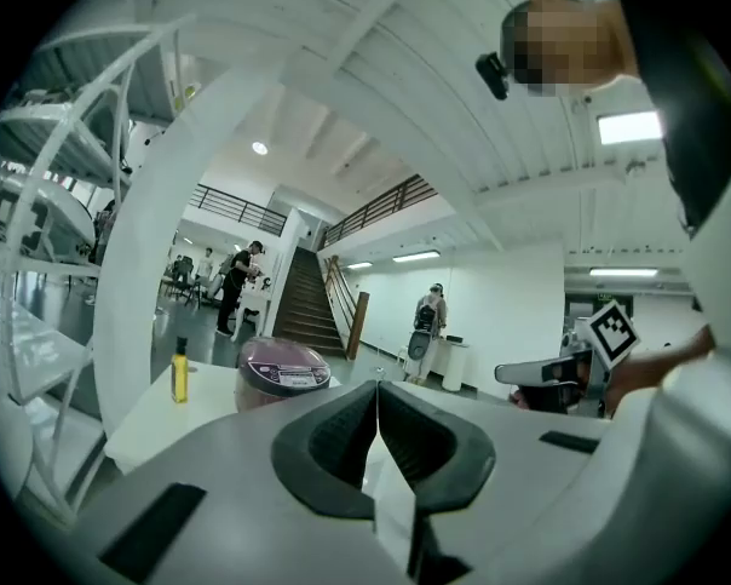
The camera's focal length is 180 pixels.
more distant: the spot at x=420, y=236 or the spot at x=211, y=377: the spot at x=420, y=236
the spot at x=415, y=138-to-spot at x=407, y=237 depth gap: 1.93m
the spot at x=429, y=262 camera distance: 3.92m
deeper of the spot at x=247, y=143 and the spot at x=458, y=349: the spot at x=247, y=143
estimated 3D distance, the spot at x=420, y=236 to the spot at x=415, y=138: 1.86m
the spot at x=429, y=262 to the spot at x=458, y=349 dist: 2.11m
